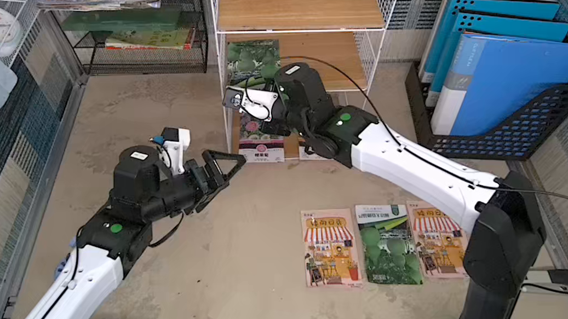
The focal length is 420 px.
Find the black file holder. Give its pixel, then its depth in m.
(511, 139), 0.958 m
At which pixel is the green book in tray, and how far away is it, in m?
(125, 20), 0.971 m
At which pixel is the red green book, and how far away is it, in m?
(153, 39), 1.023 m
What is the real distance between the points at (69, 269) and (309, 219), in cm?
54.3
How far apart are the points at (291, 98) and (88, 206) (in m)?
0.60
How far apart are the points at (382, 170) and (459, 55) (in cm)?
43.9
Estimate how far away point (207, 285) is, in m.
0.85
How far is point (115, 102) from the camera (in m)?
1.16
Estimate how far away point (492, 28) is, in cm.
89.6
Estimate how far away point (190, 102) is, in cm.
116.5
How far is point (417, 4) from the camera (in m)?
1.12
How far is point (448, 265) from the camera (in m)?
0.86
